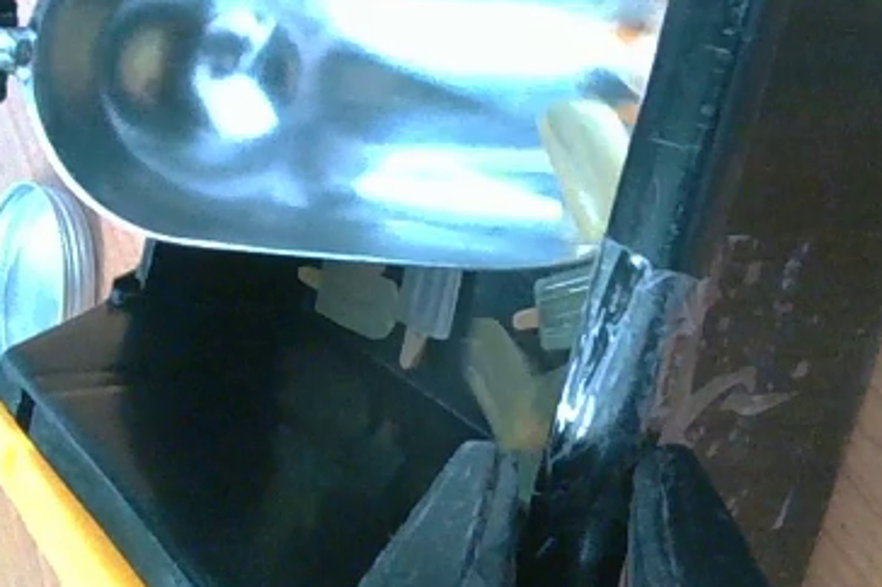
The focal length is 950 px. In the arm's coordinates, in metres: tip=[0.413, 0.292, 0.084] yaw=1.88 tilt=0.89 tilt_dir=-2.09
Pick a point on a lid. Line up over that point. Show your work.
Lid: pixel (32, 270)
Where the gripper would land: (745, 460)
Error right in the image: about -0.326 m
Error up in the image: about 0.032 m
Image right, in the arm's axes = (cos(yaw), sin(yaw)) = (cos(1.88), sin(1.88)) = (-0.304, 0.953)
Image up, in the arm's axes = (-sin(yaw), cos(yaw)) = (-0.953, -0.304)
Move = error right * image right + error up * image up = -0.326 * (-0.304, 0.953) + 0.032 * (-0.953, -0.304) = (0.069, -0.320) m
Target = tip + move = (0.413, 0.292) + (0.069, -0.320) = (0.482, -0.028) m
Length of the move = sqrt(0.069^2 + (-0.320)^2) = 0.327 m
Lined up to begin with (within 0.02 m)? 0.327 >= 0.02, so no
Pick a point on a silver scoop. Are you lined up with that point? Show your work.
Silver scoop: pixel (255, 76)
Where the gripper would land: (745, 460)
Error right in the image: about -0.083 m
Error up in the image: about 0.059 m
Image right, in the arm's axes = (cos(yaw), sin(yaw)) = (cos(1.88), sin(1.88)) = (-0.304, 0.953)
Image up, in the arm's axes = (-sin(yaw), cos(yaw)) = (-0.953, -0.304)
Move = error right * image right + error up * image up = -0.083 * (-0.304, 0.953) + 0.059 * (-0.953, -0.304) = (-0.031, -0.097) m
Target = tip + move = (0.413, 0.292) + (-0.031, -0.097) = (0.382, 0.195) m
Length of the move = sqrt((-0.031)^2 + (-0.097)^2) = 0.102 m
Lined up (within 0.02 m)? 0.102 >= 0.02, so no
